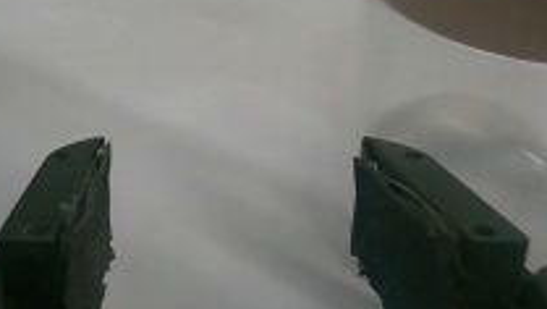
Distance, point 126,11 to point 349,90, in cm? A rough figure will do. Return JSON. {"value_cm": 12}
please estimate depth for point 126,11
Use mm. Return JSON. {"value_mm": 286}
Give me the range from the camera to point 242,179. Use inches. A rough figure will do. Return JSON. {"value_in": 8}
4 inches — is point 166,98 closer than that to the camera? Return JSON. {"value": false}
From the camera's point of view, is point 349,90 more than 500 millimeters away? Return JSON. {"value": false}
